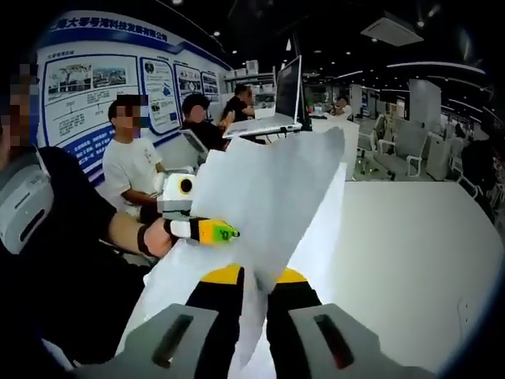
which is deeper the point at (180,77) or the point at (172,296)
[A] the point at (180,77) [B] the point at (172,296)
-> A
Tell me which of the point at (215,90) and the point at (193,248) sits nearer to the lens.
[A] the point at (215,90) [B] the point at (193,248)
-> B
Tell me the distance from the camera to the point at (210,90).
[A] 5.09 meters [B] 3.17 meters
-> B
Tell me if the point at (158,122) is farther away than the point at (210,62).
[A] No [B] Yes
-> A
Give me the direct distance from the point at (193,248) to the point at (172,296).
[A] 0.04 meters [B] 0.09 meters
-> B
